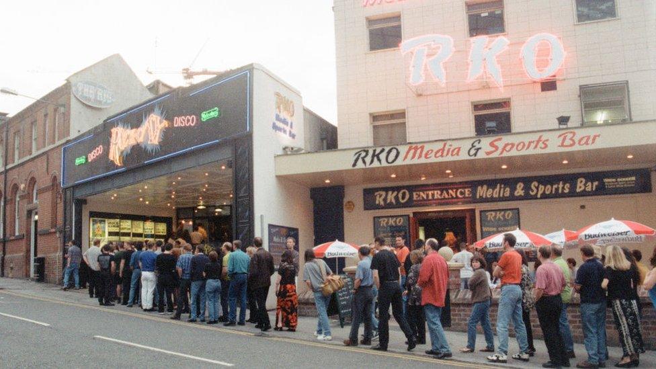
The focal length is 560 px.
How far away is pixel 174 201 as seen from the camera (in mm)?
27781

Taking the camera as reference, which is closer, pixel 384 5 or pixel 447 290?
pixel 447 290

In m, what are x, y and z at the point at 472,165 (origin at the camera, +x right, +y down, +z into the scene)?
(4.43, -0.58, 17.28)

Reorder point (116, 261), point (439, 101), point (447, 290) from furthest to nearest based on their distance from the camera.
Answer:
point (439, 101) → point (116, 261) → point (447, 290)

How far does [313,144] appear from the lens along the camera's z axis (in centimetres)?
2108

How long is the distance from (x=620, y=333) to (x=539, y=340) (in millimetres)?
2665

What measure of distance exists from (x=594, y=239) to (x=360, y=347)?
6339mm

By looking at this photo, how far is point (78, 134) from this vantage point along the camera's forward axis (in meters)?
26.3

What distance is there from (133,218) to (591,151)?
2157cm

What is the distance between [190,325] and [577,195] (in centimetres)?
1266

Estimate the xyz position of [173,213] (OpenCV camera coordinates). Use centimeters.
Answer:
(-841, 157, 3066)

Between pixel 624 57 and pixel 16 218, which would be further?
pixel 16 218

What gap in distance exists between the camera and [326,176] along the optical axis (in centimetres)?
1859

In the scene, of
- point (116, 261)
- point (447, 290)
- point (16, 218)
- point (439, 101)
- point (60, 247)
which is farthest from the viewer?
point (16, 218)

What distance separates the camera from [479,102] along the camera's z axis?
757 inches

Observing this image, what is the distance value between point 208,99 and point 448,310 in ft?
34.1

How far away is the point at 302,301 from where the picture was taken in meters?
14.6

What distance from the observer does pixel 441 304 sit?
930 centimetres

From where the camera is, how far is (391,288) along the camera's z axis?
385 inches

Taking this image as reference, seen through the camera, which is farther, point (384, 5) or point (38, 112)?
point (38, 112)

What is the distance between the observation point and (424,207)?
19.7m

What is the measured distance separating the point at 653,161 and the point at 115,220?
75.2 ft

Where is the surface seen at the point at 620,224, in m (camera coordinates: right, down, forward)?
(6.64, 0.90, 12.83)
